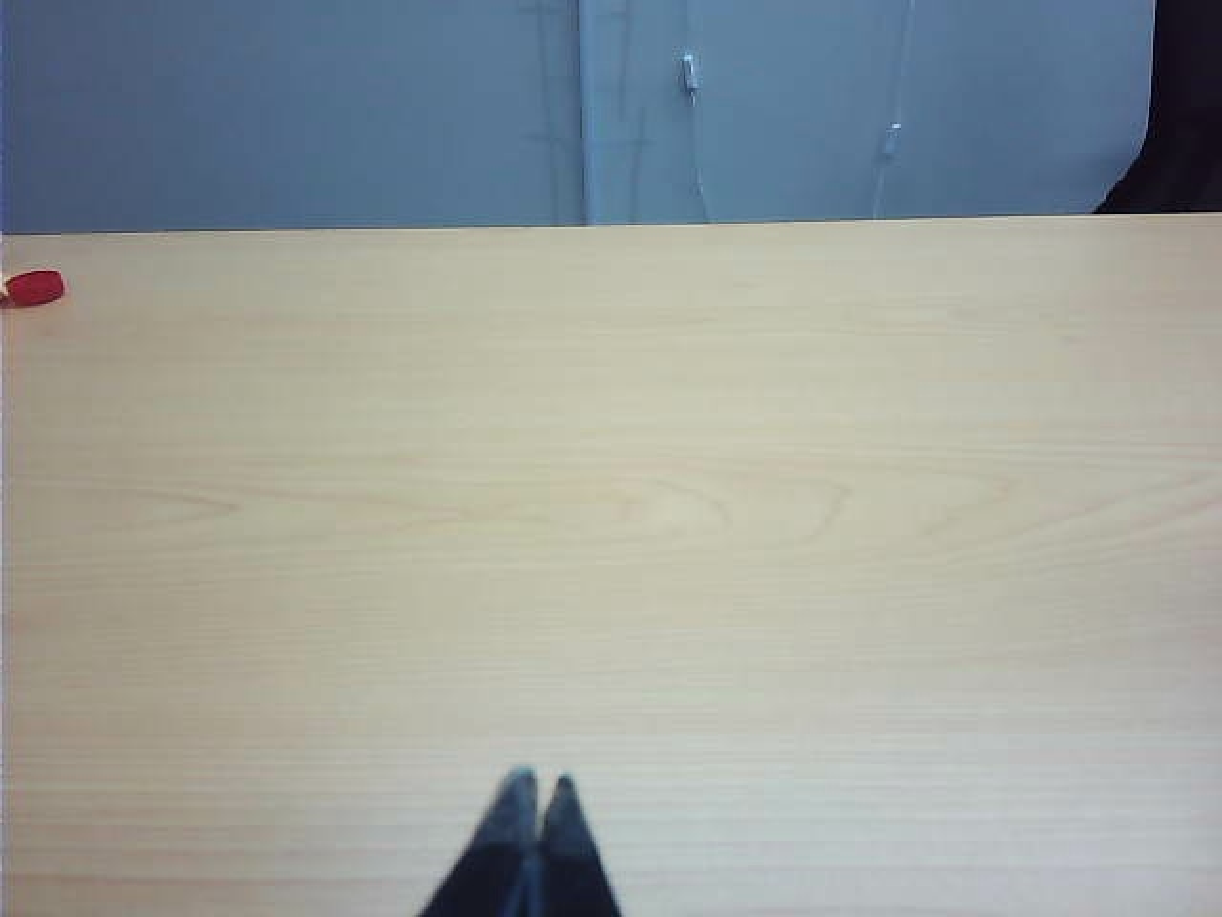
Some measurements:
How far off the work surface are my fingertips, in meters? The drop is 0.136 meters.
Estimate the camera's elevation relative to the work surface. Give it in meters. It's 0.219 meters up.
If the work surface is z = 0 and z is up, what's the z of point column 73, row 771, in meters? It's 0.000 meters up.
